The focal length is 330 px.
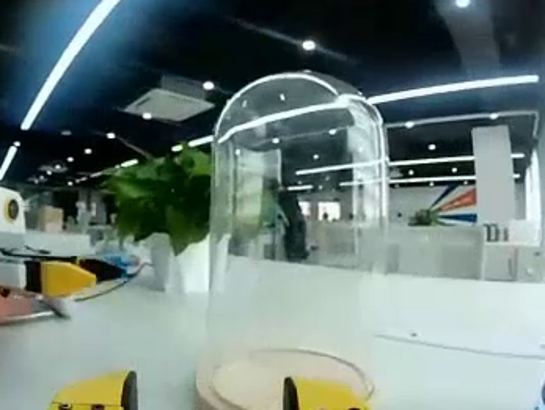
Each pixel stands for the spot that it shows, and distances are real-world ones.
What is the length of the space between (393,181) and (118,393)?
5641 mm

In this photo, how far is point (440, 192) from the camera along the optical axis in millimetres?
4857

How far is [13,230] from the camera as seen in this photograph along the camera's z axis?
0.867 ft

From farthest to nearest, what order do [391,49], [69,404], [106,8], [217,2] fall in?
1. [391,49]
2. [217,2]
3. [106,8]
4. [69,404]

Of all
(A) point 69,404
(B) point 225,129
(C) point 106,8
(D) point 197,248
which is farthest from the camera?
(C) point 106,8

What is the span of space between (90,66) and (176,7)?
1.52 metres

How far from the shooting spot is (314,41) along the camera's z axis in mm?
3176

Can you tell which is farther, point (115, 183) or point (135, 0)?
point (135, 0)

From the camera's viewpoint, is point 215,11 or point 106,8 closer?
point 106,8

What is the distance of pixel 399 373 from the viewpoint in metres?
0.31

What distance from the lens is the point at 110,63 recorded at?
10.997ft

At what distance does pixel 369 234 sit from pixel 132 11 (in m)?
3.27

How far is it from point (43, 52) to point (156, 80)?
1.51 meters

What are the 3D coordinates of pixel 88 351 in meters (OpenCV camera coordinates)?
(-0.205, 0.170, 0.311)

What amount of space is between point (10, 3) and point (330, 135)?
3.42 metres

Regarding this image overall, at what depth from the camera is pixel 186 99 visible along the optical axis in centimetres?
416.4

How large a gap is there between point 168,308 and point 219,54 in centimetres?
343.7

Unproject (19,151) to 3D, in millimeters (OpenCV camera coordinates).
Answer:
(-4252, -979, 4400)

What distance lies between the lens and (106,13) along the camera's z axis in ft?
7.11

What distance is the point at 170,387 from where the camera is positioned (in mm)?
263

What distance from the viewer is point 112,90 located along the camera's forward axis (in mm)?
3920

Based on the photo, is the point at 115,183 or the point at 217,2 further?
the point at 217,2

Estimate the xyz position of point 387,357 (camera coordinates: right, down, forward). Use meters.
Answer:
(0.145, 0.178, 0.353)
